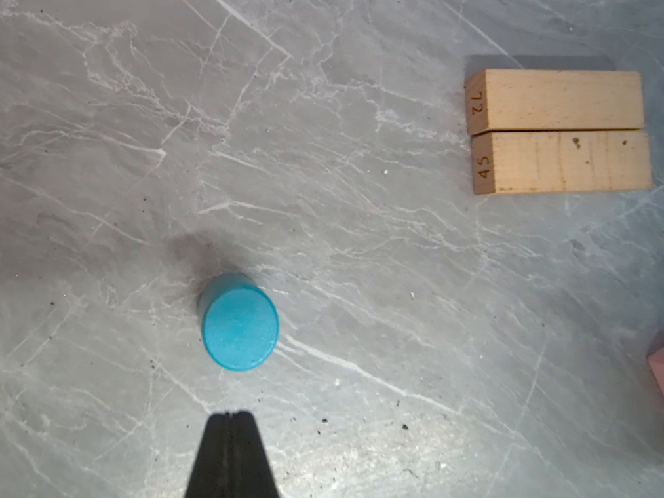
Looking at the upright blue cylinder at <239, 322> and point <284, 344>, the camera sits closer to the upright blue cylinder at <239, 322>.
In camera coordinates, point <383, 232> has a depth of 20.8 cm.
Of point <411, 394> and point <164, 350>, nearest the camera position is point <164, 350>.
